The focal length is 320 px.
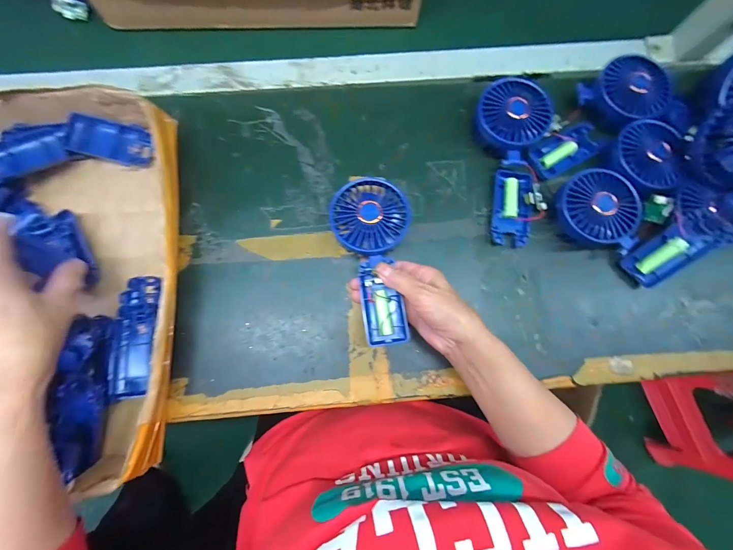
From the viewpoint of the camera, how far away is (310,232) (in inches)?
15.39

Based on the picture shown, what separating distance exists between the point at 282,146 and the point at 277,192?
63 mm

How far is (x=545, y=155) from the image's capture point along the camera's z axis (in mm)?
402

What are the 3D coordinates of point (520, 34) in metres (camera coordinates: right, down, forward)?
(0.340, -0.530, 0.704)

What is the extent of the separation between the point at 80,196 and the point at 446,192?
1.442 feet

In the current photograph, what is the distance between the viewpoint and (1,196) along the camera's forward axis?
353 millimetres

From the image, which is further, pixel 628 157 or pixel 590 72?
pixel 590 72

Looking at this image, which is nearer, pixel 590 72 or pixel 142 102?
pixel 142 102

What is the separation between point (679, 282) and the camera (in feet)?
1.226

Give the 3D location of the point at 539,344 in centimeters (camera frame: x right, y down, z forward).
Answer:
(20.1, 8.1, 37.1)

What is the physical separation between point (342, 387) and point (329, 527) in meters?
0.153

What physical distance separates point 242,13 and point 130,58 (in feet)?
0.640

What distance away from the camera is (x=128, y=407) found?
34.7 centimetres

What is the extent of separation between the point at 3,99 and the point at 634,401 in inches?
59.47

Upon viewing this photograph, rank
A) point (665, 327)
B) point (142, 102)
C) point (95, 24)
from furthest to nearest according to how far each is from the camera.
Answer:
point (95, 24) > point (665, 327) > point (142, 102)

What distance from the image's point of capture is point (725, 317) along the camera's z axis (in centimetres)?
37.8

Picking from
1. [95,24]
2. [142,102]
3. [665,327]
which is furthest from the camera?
[95,24]

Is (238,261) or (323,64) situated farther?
(323,64)

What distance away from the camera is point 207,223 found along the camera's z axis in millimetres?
387

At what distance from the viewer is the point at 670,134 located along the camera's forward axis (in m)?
0.366

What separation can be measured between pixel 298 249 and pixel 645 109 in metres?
0.440

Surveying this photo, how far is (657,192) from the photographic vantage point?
362 millimetres

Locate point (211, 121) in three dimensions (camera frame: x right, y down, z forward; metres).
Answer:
(-0.197, -0.195, 0.405)
